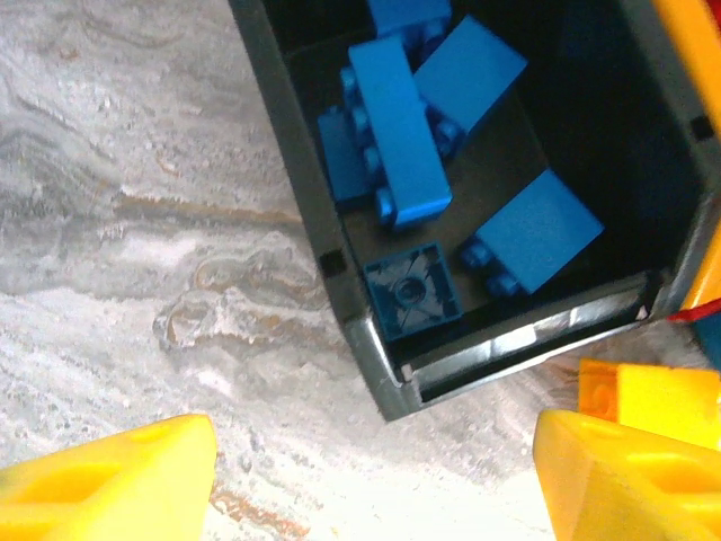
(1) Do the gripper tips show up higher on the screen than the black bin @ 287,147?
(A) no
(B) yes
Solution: (A)
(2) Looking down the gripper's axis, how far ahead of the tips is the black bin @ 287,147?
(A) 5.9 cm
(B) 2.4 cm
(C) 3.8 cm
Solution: (A)
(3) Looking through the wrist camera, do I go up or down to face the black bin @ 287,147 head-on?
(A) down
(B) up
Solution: (B)
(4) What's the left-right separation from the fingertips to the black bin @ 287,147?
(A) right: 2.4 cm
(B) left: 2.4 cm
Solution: (B)
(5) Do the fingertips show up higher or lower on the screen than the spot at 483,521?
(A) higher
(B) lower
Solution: (A)
